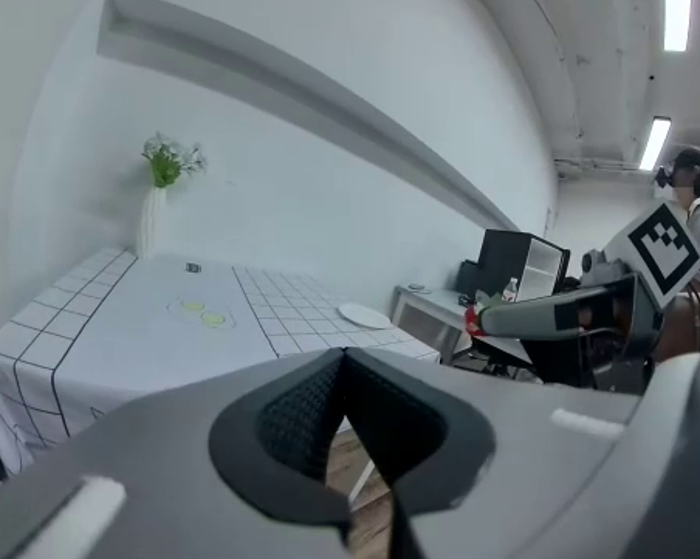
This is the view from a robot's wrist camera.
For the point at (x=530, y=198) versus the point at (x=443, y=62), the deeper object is the point at (x=530, y=198).
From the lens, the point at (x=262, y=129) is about sixty-seven centimetres away.
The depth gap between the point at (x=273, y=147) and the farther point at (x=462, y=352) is one hundred fifty-eight centimetres.
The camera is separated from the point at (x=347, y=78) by sixty-three centimetres.
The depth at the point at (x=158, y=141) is forty-two centimetres.
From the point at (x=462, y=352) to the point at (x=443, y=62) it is two hundred forty-seven centimetres.
